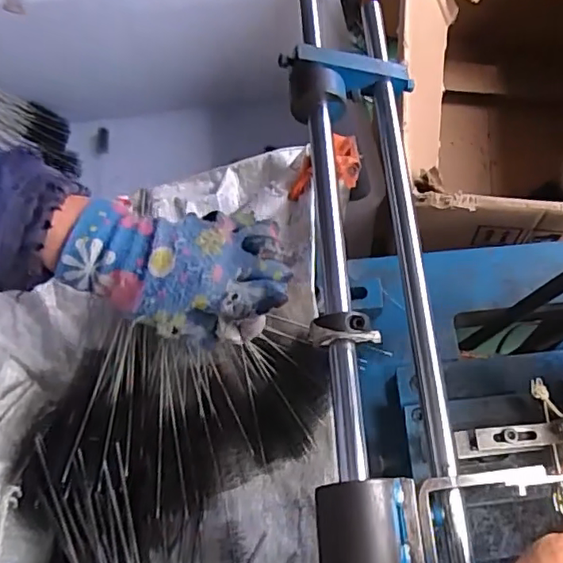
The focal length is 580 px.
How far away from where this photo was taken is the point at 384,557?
265mm

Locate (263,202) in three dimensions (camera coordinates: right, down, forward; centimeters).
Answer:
(-0.9, -6.7, 48.3)

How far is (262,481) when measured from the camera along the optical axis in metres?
0.407

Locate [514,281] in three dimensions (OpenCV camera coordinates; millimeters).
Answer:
(189, -1, 434)

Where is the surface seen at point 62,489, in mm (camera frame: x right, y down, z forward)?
(-124, 122, 378)

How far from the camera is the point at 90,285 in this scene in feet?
1.223

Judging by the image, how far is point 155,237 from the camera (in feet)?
1.217

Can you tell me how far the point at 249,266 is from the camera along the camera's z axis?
0.386 metres

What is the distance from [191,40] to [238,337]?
2.171 feet

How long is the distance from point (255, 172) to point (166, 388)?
0.227 metres

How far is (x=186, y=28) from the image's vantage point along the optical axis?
90.0cm

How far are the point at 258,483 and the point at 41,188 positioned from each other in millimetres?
233

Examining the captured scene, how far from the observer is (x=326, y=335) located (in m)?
0.313

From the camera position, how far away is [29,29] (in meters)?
0.899

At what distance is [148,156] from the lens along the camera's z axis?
3.506 ft
